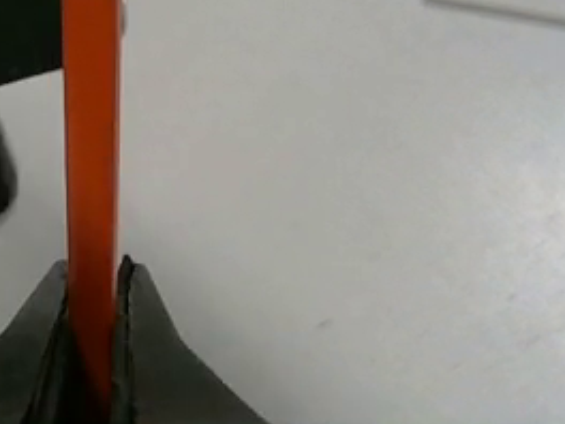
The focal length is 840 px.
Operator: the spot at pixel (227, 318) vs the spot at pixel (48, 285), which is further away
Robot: the spot at pixel (227, 318)
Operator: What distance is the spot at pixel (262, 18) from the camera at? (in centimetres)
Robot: roughly 42.9cm
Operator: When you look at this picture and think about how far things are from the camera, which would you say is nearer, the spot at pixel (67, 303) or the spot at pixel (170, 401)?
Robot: the spot at pixel (170, 401)
